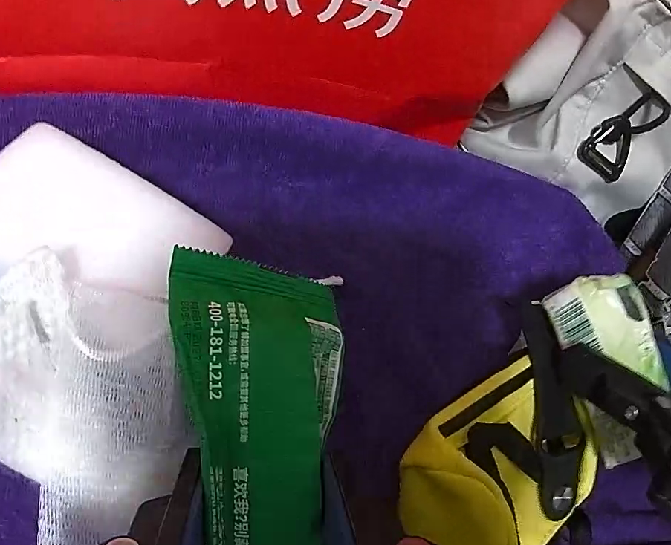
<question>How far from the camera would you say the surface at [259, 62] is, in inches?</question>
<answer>6.0 in</answer>
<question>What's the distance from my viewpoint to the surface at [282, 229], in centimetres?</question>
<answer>17.9 cm</answer>
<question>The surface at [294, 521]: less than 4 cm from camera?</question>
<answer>No</answer>
